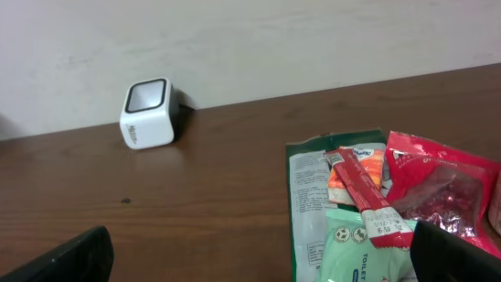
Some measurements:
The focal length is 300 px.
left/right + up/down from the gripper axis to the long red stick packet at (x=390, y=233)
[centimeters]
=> Move 9.6 cm to the right and 7.7 cm down.
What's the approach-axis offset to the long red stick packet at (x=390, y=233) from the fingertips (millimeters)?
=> That'd be 95 mm.
